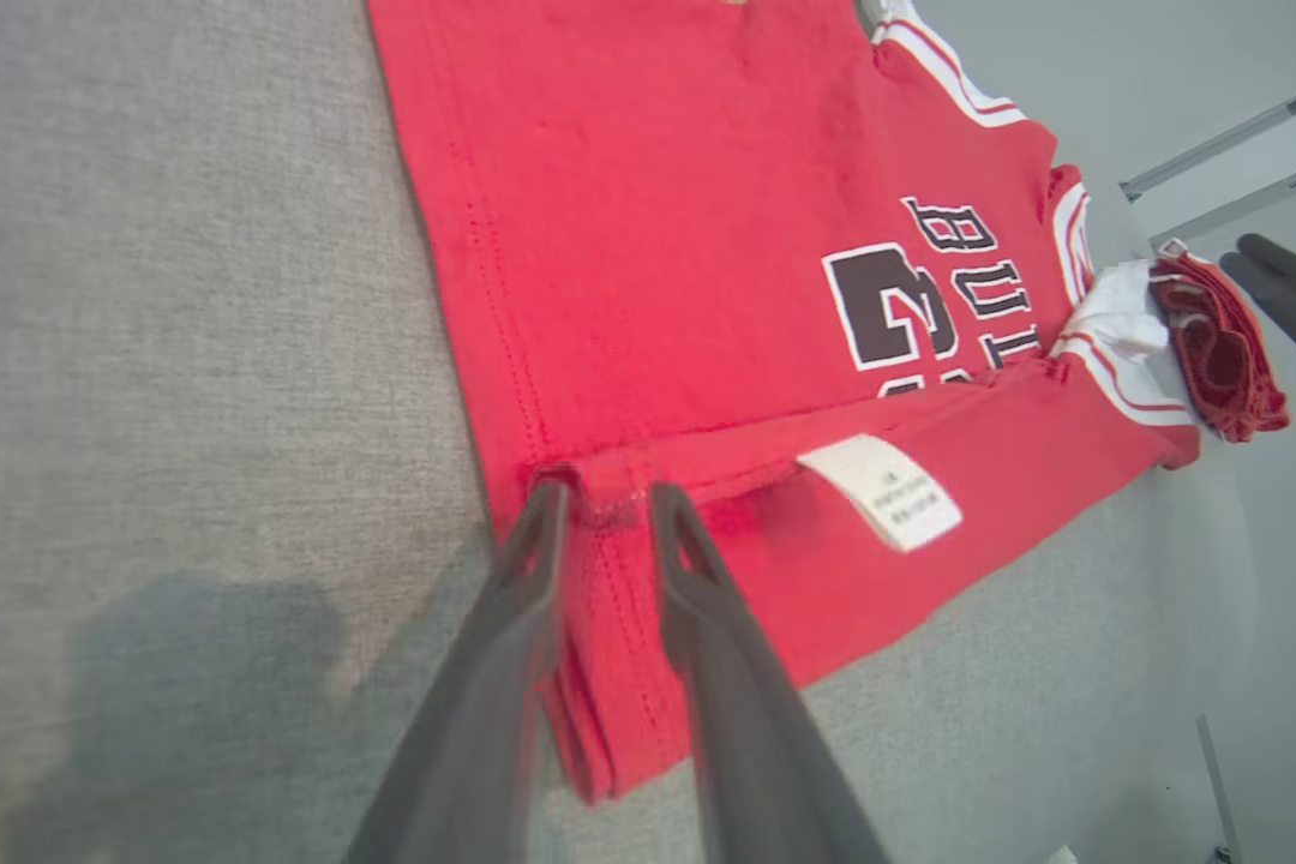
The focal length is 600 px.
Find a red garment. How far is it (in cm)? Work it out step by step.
Location: (1219, 343)
Edge pixels: (1181, 245), (1252, 435)
Size in the image = √((1252 - 1181)² + (435 - 245)²) = 203 px
Physical size ≈ 15.4 cm
Distance = focal length · physical size / size in the image = 600 · 15.4 / 203 = 45.5 cm
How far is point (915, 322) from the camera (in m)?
0.226
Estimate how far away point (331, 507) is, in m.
0.119
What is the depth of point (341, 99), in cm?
14.1
